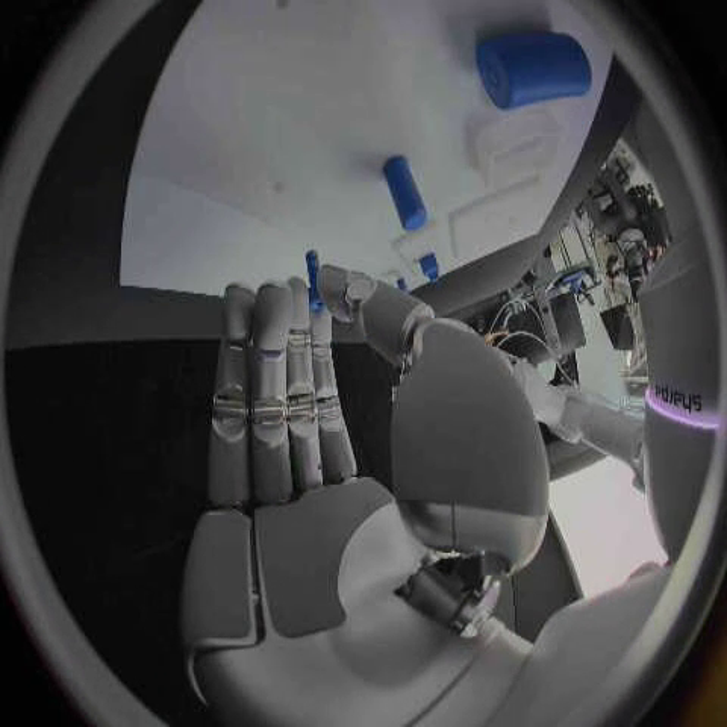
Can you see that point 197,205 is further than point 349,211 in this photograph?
No

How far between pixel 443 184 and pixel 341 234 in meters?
0.097

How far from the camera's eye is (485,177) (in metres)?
0.133

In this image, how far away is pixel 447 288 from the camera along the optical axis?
1.423 ft

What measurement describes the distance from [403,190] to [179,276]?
190 millimetres

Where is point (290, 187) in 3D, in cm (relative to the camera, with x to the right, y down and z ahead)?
(-4.4, -9.0, 10.9)

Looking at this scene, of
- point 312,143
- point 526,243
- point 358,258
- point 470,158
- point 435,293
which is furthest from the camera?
point 435,293

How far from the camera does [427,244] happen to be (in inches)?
8.90

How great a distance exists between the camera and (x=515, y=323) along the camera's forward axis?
1.123 m

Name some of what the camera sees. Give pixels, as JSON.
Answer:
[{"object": "small blue peg", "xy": [314, 273]}]

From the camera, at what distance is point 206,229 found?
0.361ft

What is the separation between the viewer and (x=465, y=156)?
0.113 metres

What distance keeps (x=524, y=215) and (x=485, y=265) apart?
0.529 ft

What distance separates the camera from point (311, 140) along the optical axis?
0.084m

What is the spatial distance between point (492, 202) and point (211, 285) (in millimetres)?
295

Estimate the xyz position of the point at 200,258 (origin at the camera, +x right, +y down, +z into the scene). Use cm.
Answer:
(-13.0, -6.9, 13.1)

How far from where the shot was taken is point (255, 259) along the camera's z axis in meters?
0.162

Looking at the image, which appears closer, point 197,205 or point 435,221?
point 197,205
